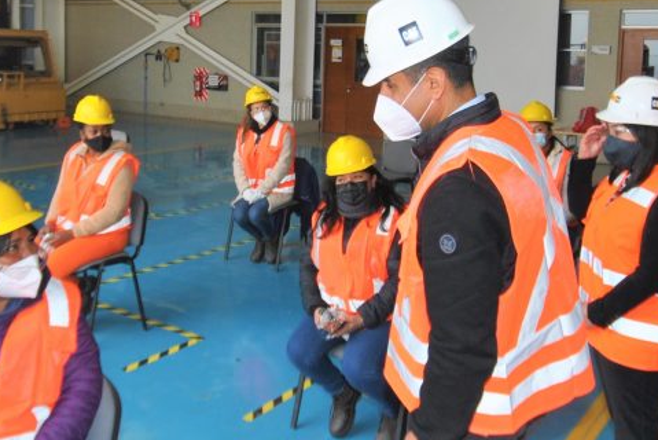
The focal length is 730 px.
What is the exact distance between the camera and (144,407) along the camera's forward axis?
3.89 m

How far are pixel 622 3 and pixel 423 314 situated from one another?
39.3 ft

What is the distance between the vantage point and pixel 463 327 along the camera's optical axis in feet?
5.17

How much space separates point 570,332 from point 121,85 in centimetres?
1871

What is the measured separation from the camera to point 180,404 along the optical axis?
393 centimetres

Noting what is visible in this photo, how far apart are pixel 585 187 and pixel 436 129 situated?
3.46m

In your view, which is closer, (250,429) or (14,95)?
(250,429)

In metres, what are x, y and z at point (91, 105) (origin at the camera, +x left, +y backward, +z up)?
(1.63, -5.00, 0.79)

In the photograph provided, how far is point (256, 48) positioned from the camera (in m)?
16.7

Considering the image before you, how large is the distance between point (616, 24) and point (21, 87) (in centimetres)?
1147

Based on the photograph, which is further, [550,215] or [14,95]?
[14,95]

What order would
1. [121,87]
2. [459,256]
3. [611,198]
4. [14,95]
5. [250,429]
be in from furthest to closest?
[121,87] > [14,95] > [250,429] > [611,198] > [459,256]

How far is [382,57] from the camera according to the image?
175cm

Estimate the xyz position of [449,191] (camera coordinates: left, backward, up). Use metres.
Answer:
(-0.26, -1.58, 0.06)

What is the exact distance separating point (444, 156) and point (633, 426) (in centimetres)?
142

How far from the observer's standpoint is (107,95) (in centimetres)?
1953

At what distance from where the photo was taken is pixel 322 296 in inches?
147

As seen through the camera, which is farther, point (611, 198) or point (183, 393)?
point (183, 393)

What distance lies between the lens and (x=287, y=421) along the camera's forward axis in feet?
12.5

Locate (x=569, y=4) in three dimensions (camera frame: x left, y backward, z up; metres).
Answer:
(-4.27, -12.62, 3.82)

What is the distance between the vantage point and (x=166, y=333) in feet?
16.1

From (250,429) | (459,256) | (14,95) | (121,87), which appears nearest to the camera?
(459,256)

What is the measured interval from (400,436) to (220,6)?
50.0 feet
